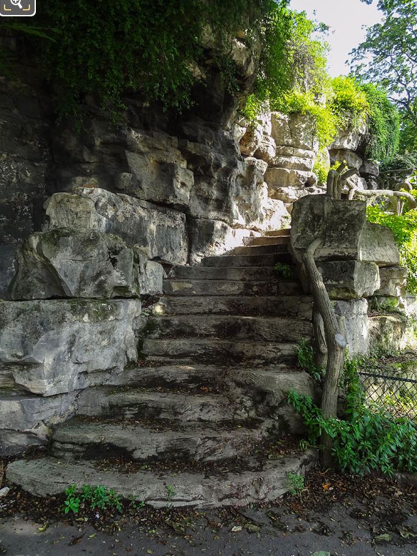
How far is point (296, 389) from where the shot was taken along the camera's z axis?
3.15 meters

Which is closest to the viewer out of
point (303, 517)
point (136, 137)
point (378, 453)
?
point (303, 517)

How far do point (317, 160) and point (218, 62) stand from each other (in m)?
5.30

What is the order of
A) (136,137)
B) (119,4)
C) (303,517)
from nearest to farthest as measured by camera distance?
(303,517) < (119,4) < (136,137)

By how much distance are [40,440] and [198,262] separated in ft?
12.2

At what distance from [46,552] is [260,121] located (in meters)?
8.19

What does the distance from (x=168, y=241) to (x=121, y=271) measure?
7.02 ft

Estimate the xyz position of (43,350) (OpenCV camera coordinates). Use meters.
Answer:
(-1.32, 0.58, 2.89)

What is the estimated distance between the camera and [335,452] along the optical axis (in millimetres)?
2908

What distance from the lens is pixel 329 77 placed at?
9591 mm

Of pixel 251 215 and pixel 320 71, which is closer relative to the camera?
pixel 251 215

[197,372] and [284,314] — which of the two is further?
[284,314]

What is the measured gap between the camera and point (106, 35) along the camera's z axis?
4.19m

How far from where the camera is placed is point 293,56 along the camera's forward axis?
28.5ft

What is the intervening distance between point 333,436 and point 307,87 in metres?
8.96

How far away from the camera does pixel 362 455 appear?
2931 millimetres

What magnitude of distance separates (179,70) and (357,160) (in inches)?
354

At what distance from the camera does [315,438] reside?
9.79 feet

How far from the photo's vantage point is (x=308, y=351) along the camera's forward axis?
141 inches

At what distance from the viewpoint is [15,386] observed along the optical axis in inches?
115

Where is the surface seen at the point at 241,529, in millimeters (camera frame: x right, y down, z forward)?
(208, 1595, 2257)

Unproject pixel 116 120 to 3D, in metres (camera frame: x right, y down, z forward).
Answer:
(-1.26, -2.17, 4.96)

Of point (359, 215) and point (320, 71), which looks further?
point (320, 71)
